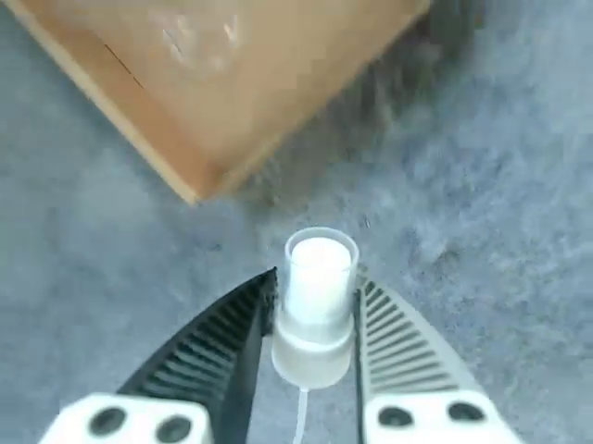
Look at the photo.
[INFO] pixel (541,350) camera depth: 205 mm
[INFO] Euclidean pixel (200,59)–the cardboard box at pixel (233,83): 19 mm
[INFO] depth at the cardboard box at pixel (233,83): 197 mm
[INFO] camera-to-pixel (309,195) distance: 205 mm
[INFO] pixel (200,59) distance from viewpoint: 196 mm
